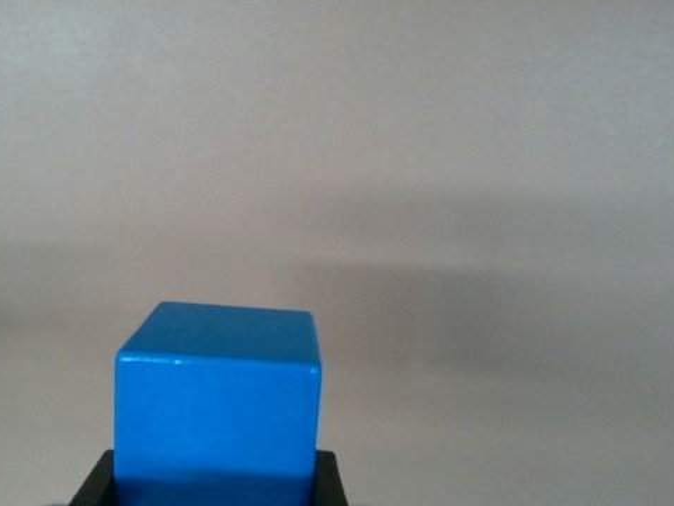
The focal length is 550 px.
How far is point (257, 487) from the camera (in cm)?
13.6
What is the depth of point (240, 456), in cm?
13.5
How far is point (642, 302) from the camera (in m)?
0.384
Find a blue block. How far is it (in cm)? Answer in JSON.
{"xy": [218, 383], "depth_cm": 13.3}
